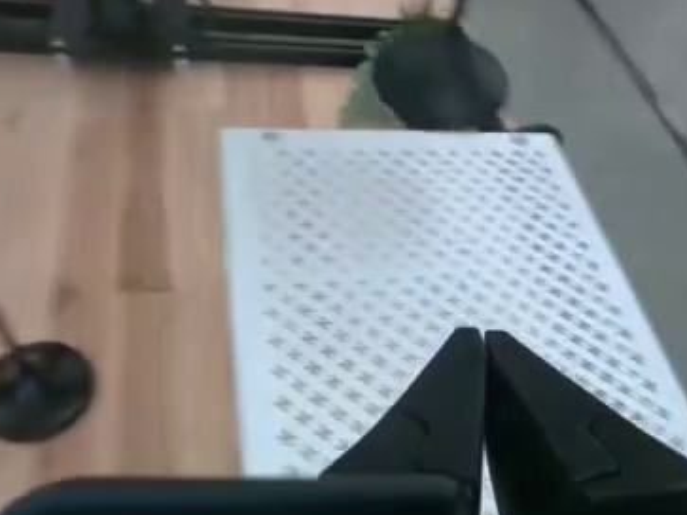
closer: the surface at x=661, y=277 or the surface at x=627, y=69 = surface at x=661, y=277
nearer item, the surface at x=598, y=163 vs the surface at x=502, y=290 = surface at x=502, y=290
depth of the surface at x=352, y=67 (mm) = 694
